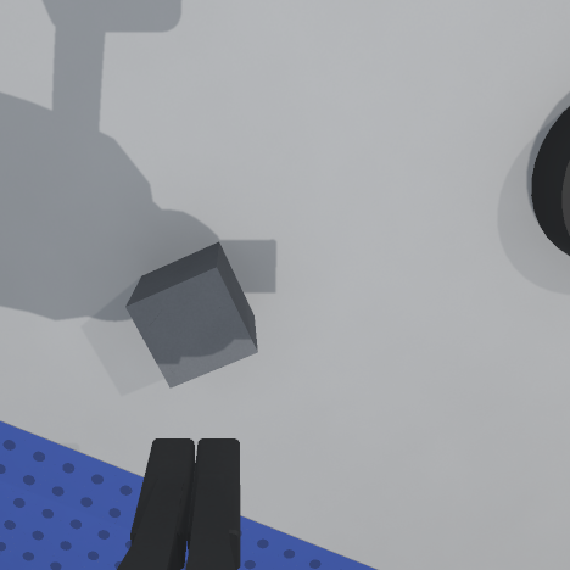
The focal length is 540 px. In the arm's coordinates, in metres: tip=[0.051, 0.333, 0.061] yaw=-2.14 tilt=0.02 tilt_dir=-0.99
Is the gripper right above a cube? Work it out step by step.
Cube: pixel (194, 316)
Spot straight below the gripper: (206, 356)
Offset right in the picture ≈ -0.004 m
Offset up in the picture ≈ 0.014 m
Picture right, in the arm's axes = (cos(yaw), sin(yaw)) = (cos(-2.14), sin(-2.14)) = (-0.539, -0.842)
Picture up, in the arm's axes = (-sin(yaw), cos(yaw)) = (0.842, -0.539)
Move = offset right × picture right + offset up × picture up = -0.004 × (-0.539, -0.842) + 0.014 × (0.842, -0.539) = (0.014, -0.004) m
Target = tip + move = (0.051, 0.333) + (0.014, -0.004) = (0.065, 0.329) m
Length of the move = √(0.014² + (-0.004)²) = 0.015 m
Lined up (within 0.02 m)? 0.015 < 0.02, so yes
